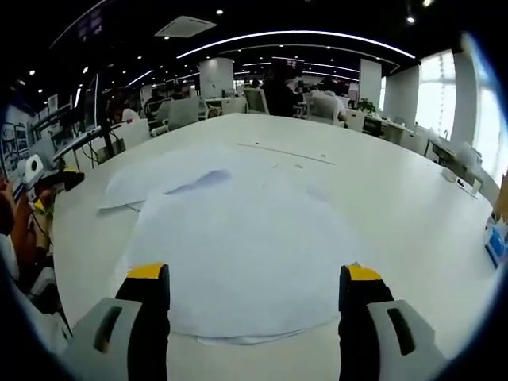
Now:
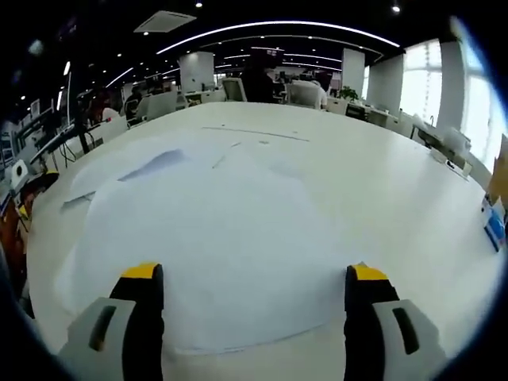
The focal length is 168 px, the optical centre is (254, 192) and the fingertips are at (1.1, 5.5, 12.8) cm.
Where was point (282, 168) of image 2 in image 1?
[317, 192]
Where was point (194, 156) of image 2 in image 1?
[239, 176]
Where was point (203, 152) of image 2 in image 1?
[247, 172]
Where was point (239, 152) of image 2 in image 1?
[278, 173]
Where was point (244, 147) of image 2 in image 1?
[281, 168]
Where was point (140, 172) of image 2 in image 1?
[187, 188]
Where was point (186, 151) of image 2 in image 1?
[231, 171]
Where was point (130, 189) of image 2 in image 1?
[182, 204]
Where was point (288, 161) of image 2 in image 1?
[321, 185]
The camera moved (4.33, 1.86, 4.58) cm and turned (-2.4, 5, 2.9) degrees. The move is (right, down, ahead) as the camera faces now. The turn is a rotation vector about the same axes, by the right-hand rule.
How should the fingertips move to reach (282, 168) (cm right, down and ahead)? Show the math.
Same point in image 1: (317, 192)
Lens distortion: too large to triangulate
Depth by eye ≈ 23.7 cm
Right of the camera = (x - centre x) * depth / focal length = (282 - 254) * 23.7 / 168 = 4.0 cm
Down from the camera = (y - centre y) * depth / focal length = (168 - 192) * 23.7 / 168 = -3.4 cm
Offset = (right, down, depth) - fingertips = (4.0, -3.4, 23.7) - (1.1, 5.5, 12.8) = (2.9, -8.9, 10.9) cm
Would closing now pinch that exact spot? no
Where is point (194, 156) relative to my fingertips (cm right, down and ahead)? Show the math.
Same point in image 1: (239, 176)
Lens distortion: too large to triangulate
Depth by eye ≈ 27.2 cm
Right of the camera ≈ -10.4 cm
Down from the camera ≈ -6.3 cm
Offset = (right, down, depth) - fingertips = (-10.4, -6.3, 27.2) - (1.1, 5.5, 12.8) = (-11.5, -11.8, 14.4) cm
Would closing now pinch that exact spot? no
